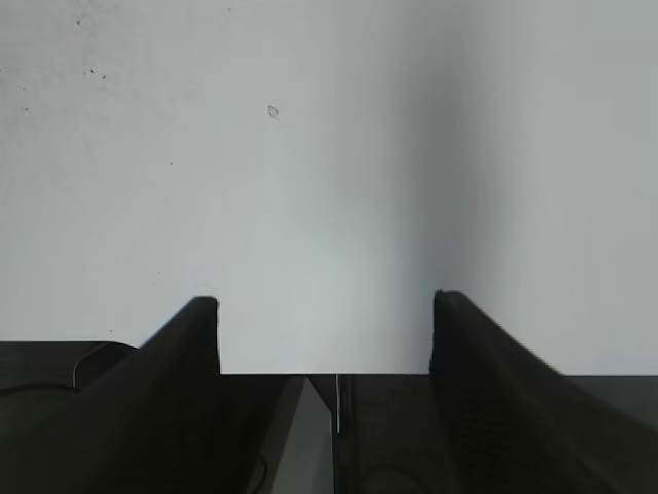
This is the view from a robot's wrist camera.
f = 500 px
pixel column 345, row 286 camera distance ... 35.2 cm
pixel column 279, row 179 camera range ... 35.1 cm
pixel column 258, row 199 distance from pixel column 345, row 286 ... 8.7 cm
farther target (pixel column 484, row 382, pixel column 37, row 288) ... pixel column 37, row 288
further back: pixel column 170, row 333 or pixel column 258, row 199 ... pixel column 258, row 199
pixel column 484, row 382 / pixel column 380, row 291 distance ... 26.5 cm
